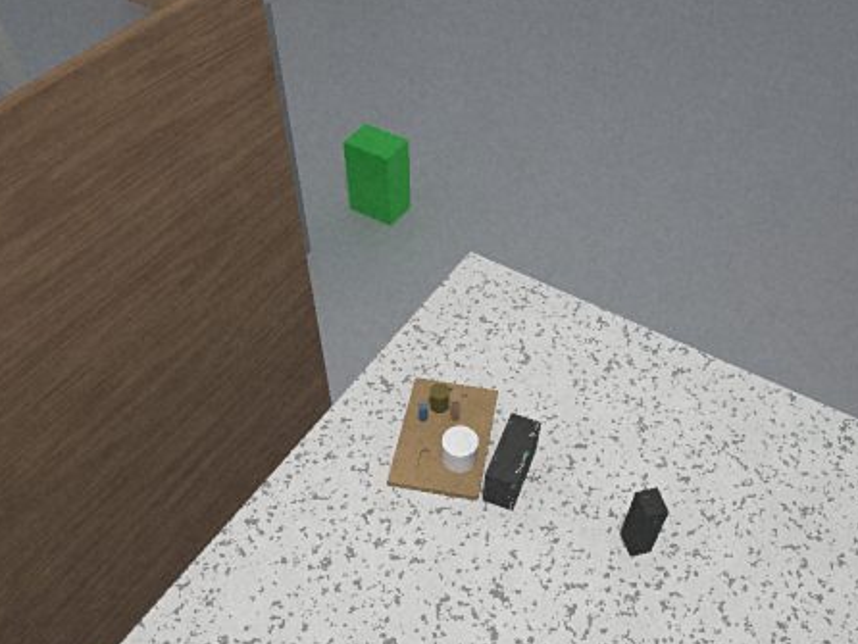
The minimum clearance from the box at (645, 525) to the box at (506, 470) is 12.4 cm.
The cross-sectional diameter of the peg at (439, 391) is 2.5 cm.
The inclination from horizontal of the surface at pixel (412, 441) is 1°.
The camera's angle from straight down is 42°.
